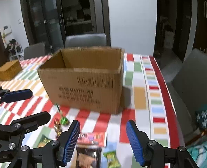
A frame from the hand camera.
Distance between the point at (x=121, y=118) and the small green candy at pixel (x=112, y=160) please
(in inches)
Around 5 in, point to point.
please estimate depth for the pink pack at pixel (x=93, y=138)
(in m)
It's 0.24 m away.
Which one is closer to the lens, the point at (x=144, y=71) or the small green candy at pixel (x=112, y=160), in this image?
I'd say the small green candy at pixel (x=112, y=160).
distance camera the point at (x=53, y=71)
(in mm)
Looks like 242 mm.
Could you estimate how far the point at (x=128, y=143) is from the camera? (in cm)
Estimated at 23 cm.
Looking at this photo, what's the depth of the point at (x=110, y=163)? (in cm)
Somewhere near 18 cm.
